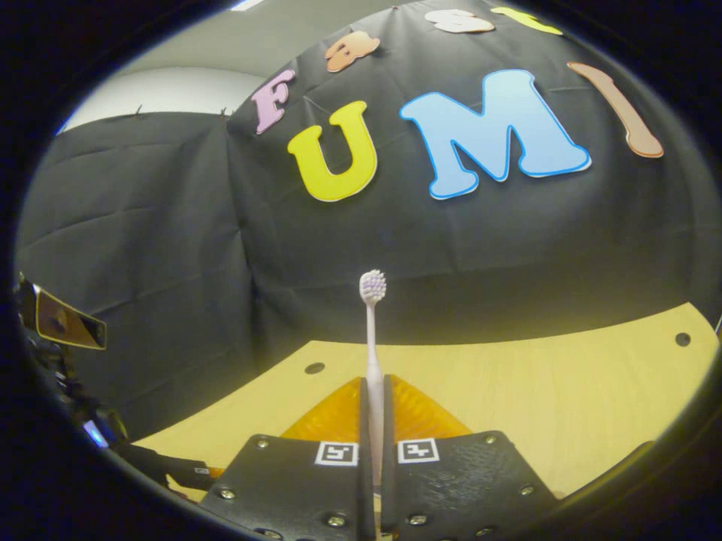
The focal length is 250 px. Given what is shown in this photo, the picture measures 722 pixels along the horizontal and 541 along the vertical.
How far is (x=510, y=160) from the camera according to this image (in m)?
0.371

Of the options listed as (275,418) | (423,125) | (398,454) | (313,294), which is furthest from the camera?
(313,294)

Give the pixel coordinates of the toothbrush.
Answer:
(373, 330)

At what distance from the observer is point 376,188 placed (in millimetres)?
601

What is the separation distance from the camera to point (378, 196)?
23.73 inches

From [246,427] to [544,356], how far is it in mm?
630

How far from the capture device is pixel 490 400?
0.980 ft

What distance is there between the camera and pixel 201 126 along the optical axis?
2.420 feet

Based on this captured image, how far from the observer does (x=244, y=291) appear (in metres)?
0.891

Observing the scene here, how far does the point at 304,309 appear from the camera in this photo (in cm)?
80.9

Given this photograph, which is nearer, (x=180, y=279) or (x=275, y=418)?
(x=275, y=418)

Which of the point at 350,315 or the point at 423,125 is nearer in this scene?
the point at 423,125

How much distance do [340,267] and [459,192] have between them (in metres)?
0.408

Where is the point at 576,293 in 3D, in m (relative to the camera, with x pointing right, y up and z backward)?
(0.445, -0.050, -0.349)

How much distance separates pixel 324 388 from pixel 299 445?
48.4cm

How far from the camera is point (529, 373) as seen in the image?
320mm

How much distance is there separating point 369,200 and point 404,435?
2.032 ft

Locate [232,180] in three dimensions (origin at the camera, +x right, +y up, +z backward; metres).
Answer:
(-0.559, 0.440, -0.867)
